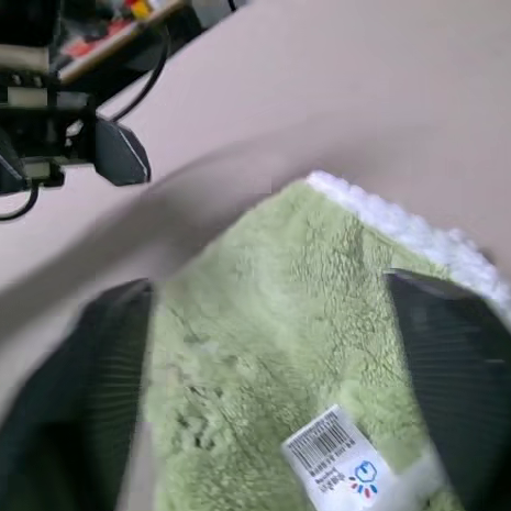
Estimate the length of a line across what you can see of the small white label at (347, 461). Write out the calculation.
Real span ≈ 2.7 cm
Endpoints: (307, 491), (371, 445)
Span in the image = √((371 - 307)² + (491 - 445)²) = 79 px
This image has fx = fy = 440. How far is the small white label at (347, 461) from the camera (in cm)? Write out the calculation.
Depth = focal length × real span / span in the image = 440 × 2.7 / 79 = 15.0 cm
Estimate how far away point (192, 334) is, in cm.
21.6
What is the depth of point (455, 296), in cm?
7.9
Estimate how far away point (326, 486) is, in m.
0.144
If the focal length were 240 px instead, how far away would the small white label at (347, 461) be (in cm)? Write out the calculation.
Depth = focal length × real span / span in the image = 240 × 2.7 / 79 = 8.2 cm
